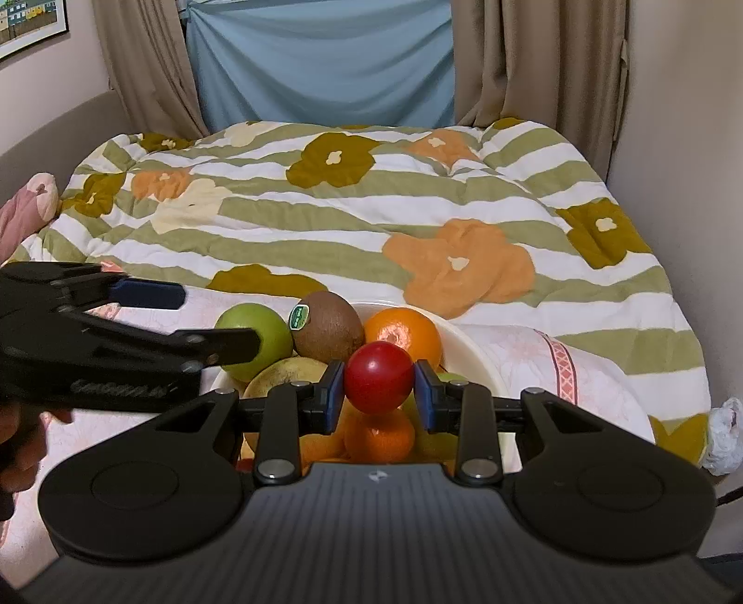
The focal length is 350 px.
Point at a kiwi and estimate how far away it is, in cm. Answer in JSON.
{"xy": [326, 328], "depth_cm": 21.3}
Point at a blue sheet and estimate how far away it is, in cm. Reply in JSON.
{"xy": [305, 62], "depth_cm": 118.4}
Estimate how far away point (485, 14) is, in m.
0.764
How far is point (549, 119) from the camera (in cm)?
97.8
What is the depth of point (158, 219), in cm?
80.4
